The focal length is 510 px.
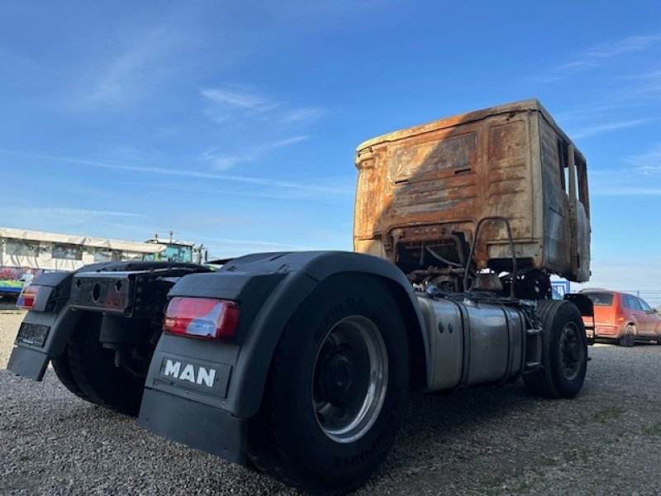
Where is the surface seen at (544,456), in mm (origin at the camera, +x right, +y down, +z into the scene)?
(1425, 1386, 3404)

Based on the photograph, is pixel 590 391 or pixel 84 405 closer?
pixel 84 405

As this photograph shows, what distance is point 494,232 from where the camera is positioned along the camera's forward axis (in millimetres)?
5426

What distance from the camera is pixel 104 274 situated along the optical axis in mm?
3117

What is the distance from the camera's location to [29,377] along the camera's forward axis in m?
3.37

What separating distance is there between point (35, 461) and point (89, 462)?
323 millimetres

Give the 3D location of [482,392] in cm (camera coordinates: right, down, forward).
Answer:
(169, 160, 568)

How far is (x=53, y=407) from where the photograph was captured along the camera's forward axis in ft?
14.8

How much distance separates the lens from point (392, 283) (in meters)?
2.99

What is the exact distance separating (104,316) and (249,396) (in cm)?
156

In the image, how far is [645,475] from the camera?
310 centimetres

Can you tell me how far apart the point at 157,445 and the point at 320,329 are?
1780 millimetres

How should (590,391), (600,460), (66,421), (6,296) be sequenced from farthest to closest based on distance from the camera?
(6,296), (590,391), (66,421), (600,460)

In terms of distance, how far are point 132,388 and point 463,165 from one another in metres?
4.04

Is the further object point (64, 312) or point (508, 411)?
point (508, 411)

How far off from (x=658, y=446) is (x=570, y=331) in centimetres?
201

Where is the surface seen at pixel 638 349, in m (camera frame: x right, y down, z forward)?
(7.66, 2.52, 12.75)

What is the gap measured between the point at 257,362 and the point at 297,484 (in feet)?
2.05

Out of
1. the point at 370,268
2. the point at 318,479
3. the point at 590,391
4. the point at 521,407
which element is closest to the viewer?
the point at 318,479

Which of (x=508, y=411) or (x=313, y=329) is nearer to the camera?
(x=313, y=329)

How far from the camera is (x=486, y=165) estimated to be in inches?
219

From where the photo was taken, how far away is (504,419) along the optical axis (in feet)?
14.5

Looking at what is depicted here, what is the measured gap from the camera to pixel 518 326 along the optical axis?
15.4 ft
